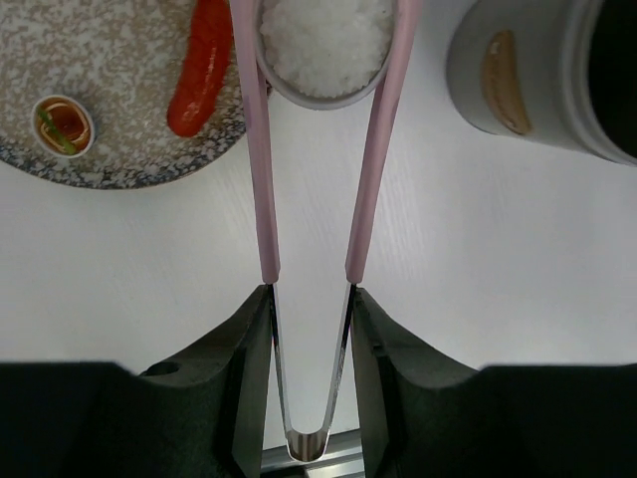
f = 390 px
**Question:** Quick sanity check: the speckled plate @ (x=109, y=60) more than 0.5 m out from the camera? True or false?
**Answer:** false

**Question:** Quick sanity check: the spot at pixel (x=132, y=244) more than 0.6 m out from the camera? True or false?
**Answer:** false

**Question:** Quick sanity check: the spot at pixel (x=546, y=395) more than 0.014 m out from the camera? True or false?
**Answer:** true

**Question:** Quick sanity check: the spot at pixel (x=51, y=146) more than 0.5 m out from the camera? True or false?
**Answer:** false

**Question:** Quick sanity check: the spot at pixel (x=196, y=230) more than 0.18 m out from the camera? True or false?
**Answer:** true

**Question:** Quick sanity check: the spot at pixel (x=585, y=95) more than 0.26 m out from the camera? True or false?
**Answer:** false

